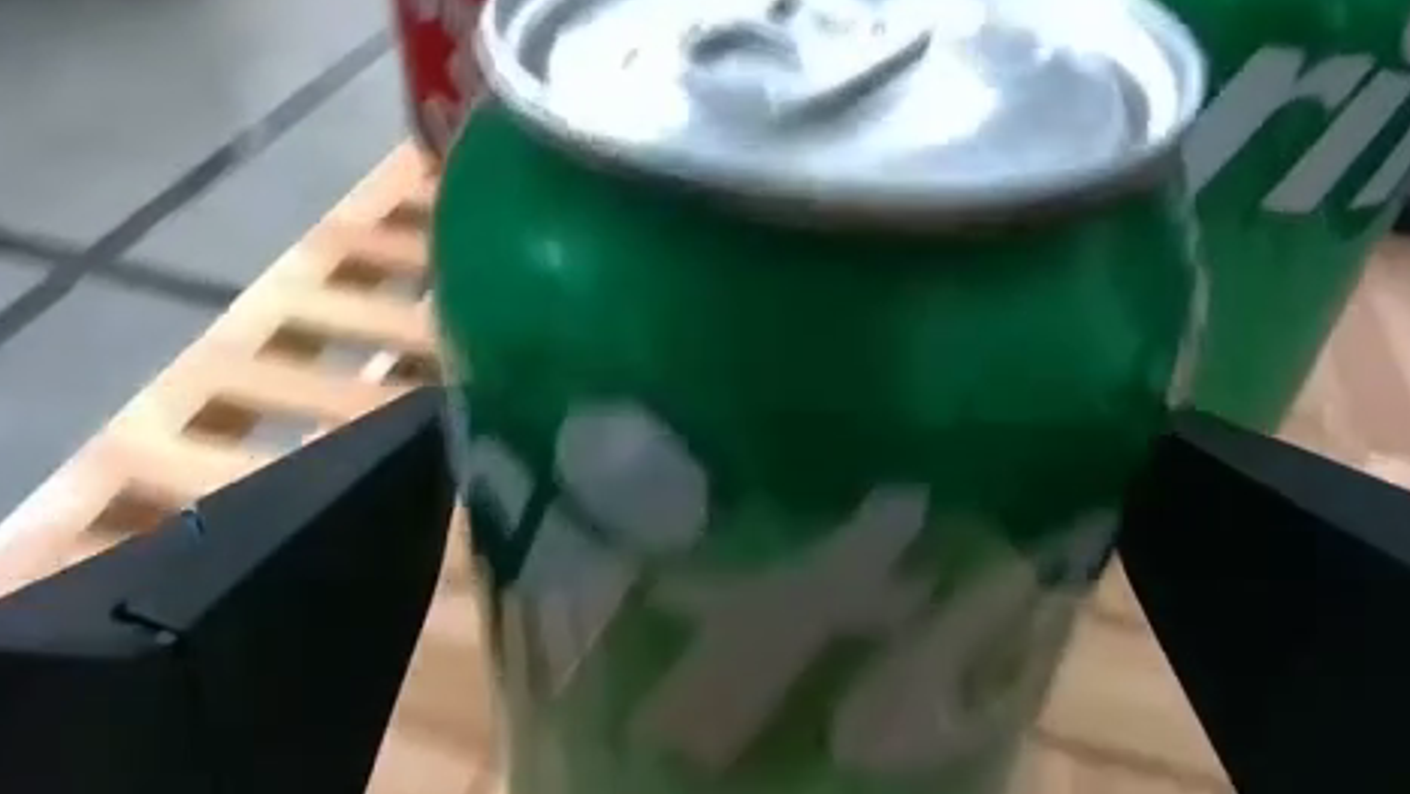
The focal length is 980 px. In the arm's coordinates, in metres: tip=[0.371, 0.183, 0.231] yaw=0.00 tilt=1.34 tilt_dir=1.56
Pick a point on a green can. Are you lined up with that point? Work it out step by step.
Green can: at (813, 218)
Spot straight below the gripper: (784, 431)
Gap right in the picture ≈ -0.002 m
Gap up in the picture ≈ -0.024 m, after correcting for the viewing angle (in raw pixels, the point is above the landing spot)
Picture right, in the arm's axes = (cos(yaw), sin(yaw)) = (cos(0.00), sin(0.00)) = (1.000, 0.000)
Picture up, in the arm's axes = (-sin(yaw), cos(yaw)) = (0.000, 1.000)
Move = gap right × picture right + gap up × picture up = -0.002 × (1.000, 0.000) + (-0.024) × (0.000, 1.000) = (-0.002, -0.024) m
Goal = tip + move = (0.371, 0.183) + (-0.002, -0.024) = (0.369, 0.159) m
Length of the move = √((-0.002)² + (-0.024)²) = 0.024 m
Lined up (within 0.02 m)? 0.024 ≥ 0.02, so no
